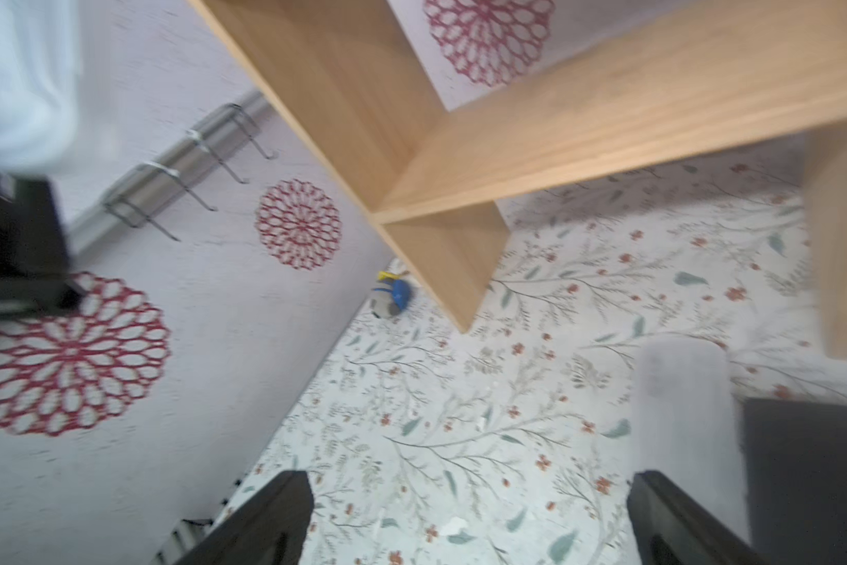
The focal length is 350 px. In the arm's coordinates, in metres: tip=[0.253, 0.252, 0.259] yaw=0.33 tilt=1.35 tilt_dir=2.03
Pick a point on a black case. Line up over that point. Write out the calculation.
Black case: pixel (815, 502)
Spot straight below the gripper: below the picture
Gap right in the picture ≈ 0.123 m
Gap up in the picture ≈ 0.048 m
Picture right, in the arm's axes = (cos(yaw), sin(yaw)) = (cos(0.33), sin(0.33)) = (0.946, 0.324)
Picture up, in the arm's axes = (-sin(yaw), cos(yaw)) = (-0.324, 0.946)
Move = gap right * picture right + gap up * picture up = 0.123 * (0.946, 0.324) + 0.048 * (-0.324, 0.946) = (0.101, 0.085) m
New position = tip + move = (0.253, 0.252) + (0.101, 0.085) = (0.354, 0.337) m
Length of the move = sqrt(0.101^2 + 0.085^2) = 0.132 m
Lined up already (within 0.02 m)? 0.132 >= 0.02, so no
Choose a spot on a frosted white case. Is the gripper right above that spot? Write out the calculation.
Frosted white case: pixel (686, 421)
Spot straight below the gripper: below the picture
Gap right in the picture ≈ 0.078 m
Gap up in the picture ≈ 0.121 m
Picture right, in the arm's axes = (cos(yaw), sin(yaw)) = (cos(0.33), sin(0.33)) = (0.946, 0.324)
Picture up, in the arm's axes = (-sin(yaw), cos(yaw)) = (-0.324, 0.946)
Move = gap right * picture right + gap up * picture up = 0.078 * (0.946, 0.324) + 0.121 * (-0.324, 0.946) = (0.035, 0.140) m
New position = tip + move = (0.253, 0.252) + (0.035, 0.140) = (0.288, 0.392) m
Length of the move = sqrt(0.035^2 + 0.140^2) = 0.144 m
Lined up (within 0.02 m)? 0.144 >= 0.02, so no
